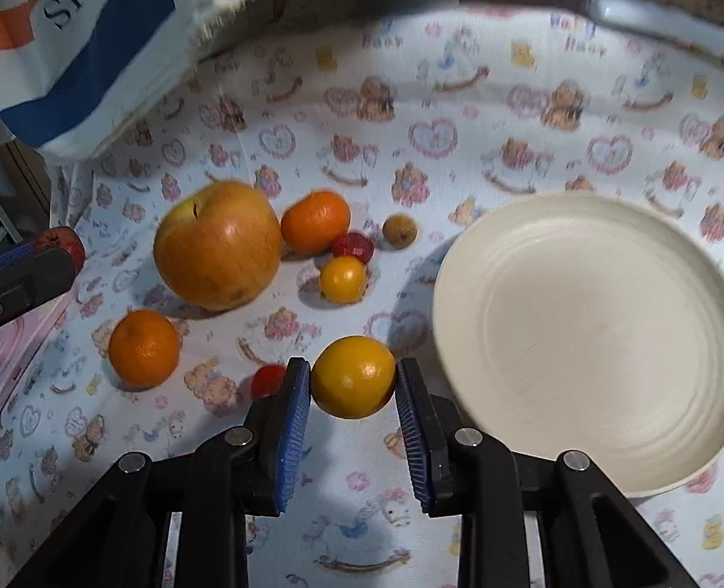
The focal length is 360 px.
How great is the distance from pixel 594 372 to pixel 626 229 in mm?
112

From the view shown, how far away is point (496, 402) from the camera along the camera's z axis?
0.497 ft

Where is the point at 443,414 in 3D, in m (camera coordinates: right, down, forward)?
(0.022, 0.033, 0.094)

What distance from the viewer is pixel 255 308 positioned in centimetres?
23.9

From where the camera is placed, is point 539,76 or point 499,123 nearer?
point 539,76

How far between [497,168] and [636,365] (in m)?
0.165

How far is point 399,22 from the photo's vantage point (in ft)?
0.606

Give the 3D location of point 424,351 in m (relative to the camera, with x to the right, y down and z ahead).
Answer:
(0.033, 0.031, 0.191)

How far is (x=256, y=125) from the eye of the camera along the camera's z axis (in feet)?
0.899

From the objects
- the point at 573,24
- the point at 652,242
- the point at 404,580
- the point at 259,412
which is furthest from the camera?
the point at 652,242

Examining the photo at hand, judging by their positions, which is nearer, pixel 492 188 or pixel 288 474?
pixel 288 474

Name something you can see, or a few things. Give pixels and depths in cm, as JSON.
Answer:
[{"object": "bare cream plate", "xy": [594, 337], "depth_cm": 16.3}, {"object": "round yellow fruit", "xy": [353, 376], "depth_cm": 11.0}, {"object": "desk", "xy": [471, 113], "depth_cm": 21.6}]

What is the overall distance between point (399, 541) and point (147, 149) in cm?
41.5

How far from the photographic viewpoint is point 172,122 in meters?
0.293

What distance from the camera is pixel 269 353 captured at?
0.694 feet

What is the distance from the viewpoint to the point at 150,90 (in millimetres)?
201

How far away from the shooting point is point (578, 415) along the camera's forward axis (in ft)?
0.459

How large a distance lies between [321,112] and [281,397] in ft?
0.738
